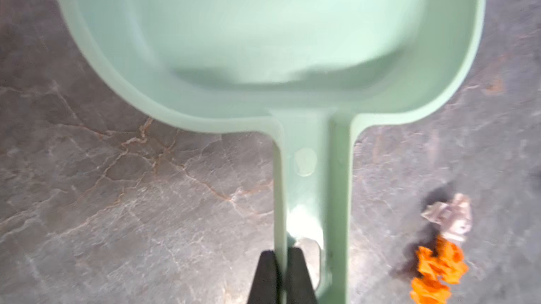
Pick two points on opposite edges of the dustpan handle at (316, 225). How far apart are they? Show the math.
Real size ≈ 2.7 cm
Edge pixels: (274, 224), (348, 226)
Size in the image = √((348 − 274)² + (226 − 224)²) = 74 px
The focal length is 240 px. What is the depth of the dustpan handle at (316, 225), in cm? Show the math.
Distance = focal length × real size / size in the image = 240 × 2.7 / 74 = 8.8 cm
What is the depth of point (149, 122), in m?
0.148
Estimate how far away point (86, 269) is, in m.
0.141
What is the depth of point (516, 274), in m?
0.206
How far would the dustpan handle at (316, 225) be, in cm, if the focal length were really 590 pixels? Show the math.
Distance = focal length × real size / size in the image = 590 × 2.7 / 74 = 21.5 cm
